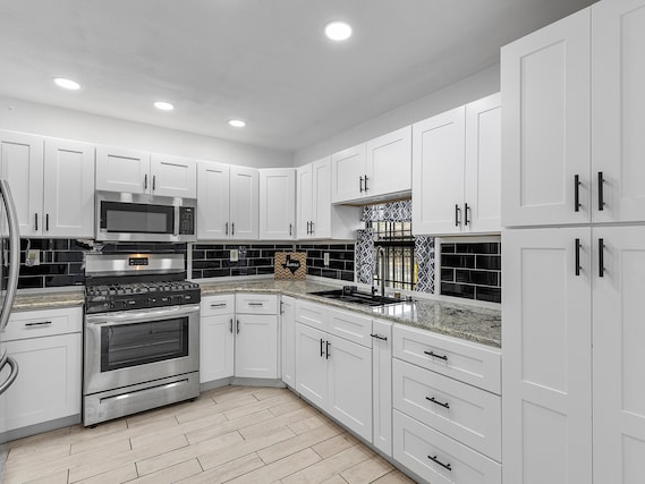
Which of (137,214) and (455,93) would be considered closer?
(455,93)

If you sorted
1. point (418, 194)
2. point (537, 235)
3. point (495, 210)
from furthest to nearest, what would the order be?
point (418, 194) → point (495, 210) → point (537, 235)

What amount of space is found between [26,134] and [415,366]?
3304 millimetres

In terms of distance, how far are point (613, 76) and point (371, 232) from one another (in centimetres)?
226

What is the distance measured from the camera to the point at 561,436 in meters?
1.31

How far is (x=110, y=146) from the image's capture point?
300cm

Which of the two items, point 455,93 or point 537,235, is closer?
point 537,235

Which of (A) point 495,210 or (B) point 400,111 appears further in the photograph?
(B) point 400,111

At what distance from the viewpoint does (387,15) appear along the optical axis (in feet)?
5.84

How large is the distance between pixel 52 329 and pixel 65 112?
193 cm

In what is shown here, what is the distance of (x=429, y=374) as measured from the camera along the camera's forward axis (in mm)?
1821

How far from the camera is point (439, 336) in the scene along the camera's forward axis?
1777 millimetres

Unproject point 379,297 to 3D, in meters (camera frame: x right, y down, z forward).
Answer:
(0.47, 0.46, 2.78)

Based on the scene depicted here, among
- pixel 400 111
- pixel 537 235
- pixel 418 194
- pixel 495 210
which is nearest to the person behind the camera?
pixel 537 235

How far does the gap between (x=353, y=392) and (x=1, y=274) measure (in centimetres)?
206

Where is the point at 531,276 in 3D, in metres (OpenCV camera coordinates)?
(0.88, 0.14, 1.40)

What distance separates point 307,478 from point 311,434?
0.46m

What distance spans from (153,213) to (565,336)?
3.17m

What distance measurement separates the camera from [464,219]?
2029mm

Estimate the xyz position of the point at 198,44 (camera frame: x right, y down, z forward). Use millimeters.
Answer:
(-749, -1200, 2082)

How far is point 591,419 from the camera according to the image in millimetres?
1227

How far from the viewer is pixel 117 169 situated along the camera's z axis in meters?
3.04

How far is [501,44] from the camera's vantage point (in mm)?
2014
